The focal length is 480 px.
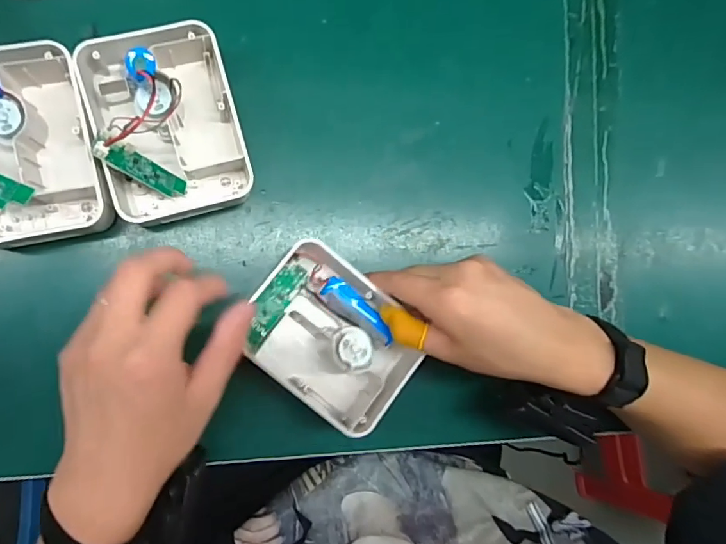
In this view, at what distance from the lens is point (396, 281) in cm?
34.7

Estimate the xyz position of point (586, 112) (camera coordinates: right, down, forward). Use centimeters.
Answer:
(19.6, -14.2, 45.8)

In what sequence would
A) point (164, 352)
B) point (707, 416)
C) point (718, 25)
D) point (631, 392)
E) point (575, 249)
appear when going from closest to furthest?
point (164, 352)
point (631, 392)
point (707, 416)
point (575, 249)
point (718, 25)

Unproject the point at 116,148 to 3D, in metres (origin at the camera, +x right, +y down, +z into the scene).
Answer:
(-0.170, -0.085, 0.316)

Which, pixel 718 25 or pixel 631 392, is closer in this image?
pixel 631 392

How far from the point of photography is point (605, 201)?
0.462 metres

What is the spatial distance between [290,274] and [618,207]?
1.004ft

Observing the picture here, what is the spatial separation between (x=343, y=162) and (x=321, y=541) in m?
0.332

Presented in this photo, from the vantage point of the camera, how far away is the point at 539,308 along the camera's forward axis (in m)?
0.346

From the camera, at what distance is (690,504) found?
33.0 cm

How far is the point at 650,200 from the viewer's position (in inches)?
18.65

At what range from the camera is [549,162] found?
0.450 metres

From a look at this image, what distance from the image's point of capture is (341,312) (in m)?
0.368

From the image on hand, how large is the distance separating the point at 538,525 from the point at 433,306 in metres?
0.187

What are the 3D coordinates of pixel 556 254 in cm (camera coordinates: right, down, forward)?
(16.9, -1.5, 44.9)

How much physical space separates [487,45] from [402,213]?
16.6 centimetres

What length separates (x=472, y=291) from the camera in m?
0.324

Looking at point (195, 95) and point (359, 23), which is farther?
point (359, 23)

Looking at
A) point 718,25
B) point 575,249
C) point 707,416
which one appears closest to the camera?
point 707,416

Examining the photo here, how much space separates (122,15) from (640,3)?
46.6 cm

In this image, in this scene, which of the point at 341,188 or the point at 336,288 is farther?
the point at 341,188

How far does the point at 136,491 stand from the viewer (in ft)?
0.805
